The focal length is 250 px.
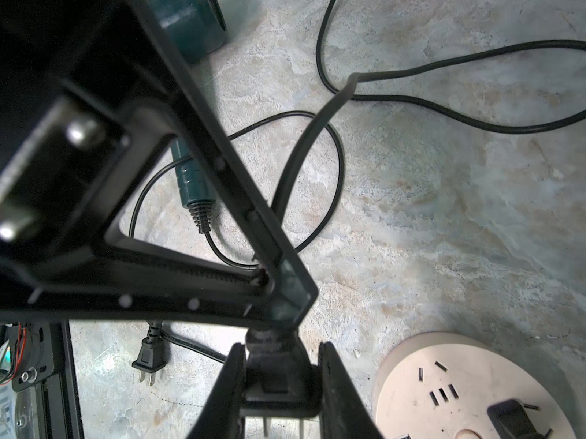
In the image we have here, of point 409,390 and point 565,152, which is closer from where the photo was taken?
point 409,390

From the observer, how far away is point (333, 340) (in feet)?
0.70

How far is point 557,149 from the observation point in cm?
20.2

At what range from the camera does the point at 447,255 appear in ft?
0.68

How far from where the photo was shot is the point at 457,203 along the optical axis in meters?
0.21

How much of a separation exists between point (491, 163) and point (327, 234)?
0.463ft

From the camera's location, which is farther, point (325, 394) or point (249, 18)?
point (249, 18)

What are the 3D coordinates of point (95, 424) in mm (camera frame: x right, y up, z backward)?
(-210, -203, -250)

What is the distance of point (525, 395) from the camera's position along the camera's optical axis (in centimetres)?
15.8

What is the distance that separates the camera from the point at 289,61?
0.27 metres

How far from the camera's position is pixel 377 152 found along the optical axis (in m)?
0.23

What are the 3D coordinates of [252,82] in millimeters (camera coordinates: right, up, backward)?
(-47, 146, -278)

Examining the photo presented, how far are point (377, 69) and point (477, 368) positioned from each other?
0.793ft

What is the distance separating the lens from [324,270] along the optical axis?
8.83 inches

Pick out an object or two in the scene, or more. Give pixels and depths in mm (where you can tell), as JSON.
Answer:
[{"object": "held plug", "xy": [277, 387], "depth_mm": 79}, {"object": "black cord", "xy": [301, 152]}]

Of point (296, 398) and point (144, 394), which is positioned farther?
point (144, 394)

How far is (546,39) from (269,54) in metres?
0.25

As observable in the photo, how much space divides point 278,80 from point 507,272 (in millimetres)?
262
